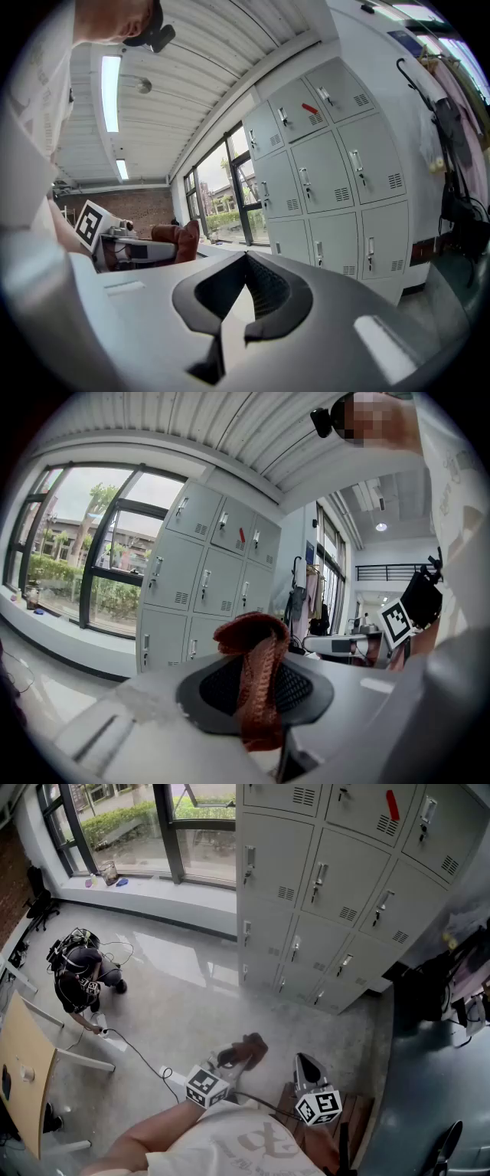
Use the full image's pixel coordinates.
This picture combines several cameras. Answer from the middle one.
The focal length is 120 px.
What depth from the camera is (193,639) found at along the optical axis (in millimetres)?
679

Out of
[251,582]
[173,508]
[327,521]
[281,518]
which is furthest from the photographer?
[327,521]

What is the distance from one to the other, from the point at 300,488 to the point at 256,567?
121.8 cm

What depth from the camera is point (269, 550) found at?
972mm

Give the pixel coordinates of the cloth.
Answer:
(256, 692)

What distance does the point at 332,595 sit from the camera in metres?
2.652

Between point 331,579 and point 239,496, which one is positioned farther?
point 331,579

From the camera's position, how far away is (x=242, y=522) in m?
0.800

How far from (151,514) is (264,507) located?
112.4cm

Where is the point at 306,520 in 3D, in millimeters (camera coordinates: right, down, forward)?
(1026, -1202, 1716)

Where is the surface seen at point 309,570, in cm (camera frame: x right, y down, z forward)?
(85.2, -26.1, 147.0)

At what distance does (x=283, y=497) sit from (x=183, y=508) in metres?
1.326

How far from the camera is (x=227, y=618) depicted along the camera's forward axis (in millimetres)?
804

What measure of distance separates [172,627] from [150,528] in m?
0.666

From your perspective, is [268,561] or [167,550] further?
[268,561]

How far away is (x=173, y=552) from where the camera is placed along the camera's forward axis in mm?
575

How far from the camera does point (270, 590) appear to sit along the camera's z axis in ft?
3.322

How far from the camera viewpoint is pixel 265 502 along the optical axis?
1162 mm
